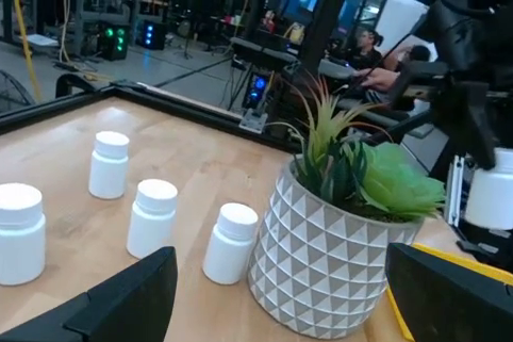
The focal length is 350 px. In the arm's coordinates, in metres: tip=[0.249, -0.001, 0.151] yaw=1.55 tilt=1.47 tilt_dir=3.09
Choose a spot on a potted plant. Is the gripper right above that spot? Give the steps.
Potted plant: at (331, 250)
Where the gripper would land: below the image
Error right in the image ≈ 0.076 m
Error up in the image ≈ 0.129 m
Image right, in the arm's axes = (cos(yaw), sin(yaw)) = (cos(1.55), sin(1.55)) = (0.021, 1.000)
Image up, in the arm's axes = (-sin(yaw), cos(yaw)) = (-1.000, 0.021)
Move = error right × image right + error up × image up = 0.076 × (0.021, 1.000) + 0.129 × (-1.000, 0.021) = (-0.127, 0.079) m
New position = tip + move = (0.249, -0.001) + (-0.127, 0.079) = (0.122, 0.078) m
Distance to move = √((-0.127)² + 0.079²) = 0.150 m
Lined up (within 0.02 m)? 0.150 ≥ 0.02, so no
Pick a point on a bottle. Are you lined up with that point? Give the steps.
Bottle: at (497, 191)
Where the gripper would land: below the image
Error right in the image ≈ 0.223 m
Error up in the image ≈ 0.189 m
Image right, in the arm's axes = (cos(yaw), sin(yaw)) = (cos(1.55), sin(1.55)) = (0.021, 1.000)
Image up, in the arm's axes = (-sin(yaw), cos(yaw)) = (-1.000, 0.021)
Move = error right × image right + error up × image up = 0.223 × (0.021, 1.000) + 0.189 × (-1.000, 0.021) = (-0.184, 0.227) m
New position = tip + move = (0.249, -0.001) + (-0.184, 0.227) = (0.065, 0.226) m
Distance to move = √((-0.184)² + 0.227²) = 0.292 m
Lined up (within 0.02 m)? 0.292 ≥ 0.02, so no
